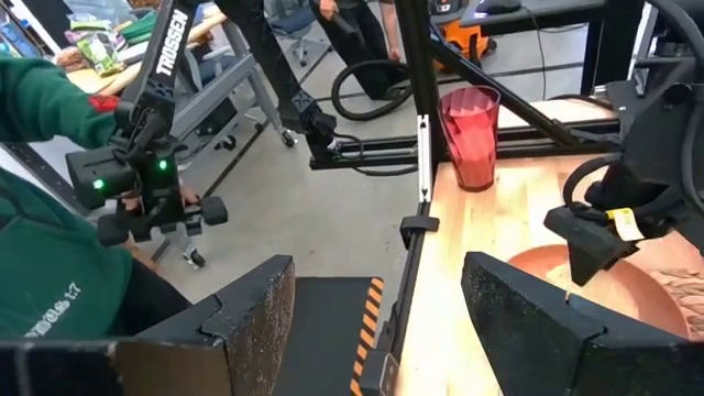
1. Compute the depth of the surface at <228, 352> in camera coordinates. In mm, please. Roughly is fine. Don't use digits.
Sixty-one millimetres.
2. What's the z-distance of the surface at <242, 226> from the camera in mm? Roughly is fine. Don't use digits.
Two thousand fifty millimetres.
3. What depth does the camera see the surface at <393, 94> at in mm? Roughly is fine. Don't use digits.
Two thousand six hundred sixty-five millimetres.
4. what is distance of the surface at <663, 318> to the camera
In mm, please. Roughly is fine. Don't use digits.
Three hundred sixty-nine millimetres.
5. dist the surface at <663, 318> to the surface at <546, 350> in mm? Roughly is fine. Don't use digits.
Four hundred twenty-nine millimetres.
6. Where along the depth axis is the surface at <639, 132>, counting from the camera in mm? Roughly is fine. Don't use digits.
Two hundred thirty-one millimetres.
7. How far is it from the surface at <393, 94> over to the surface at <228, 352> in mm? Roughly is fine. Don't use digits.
Two thousand seven hundred fifty-four millimetres.
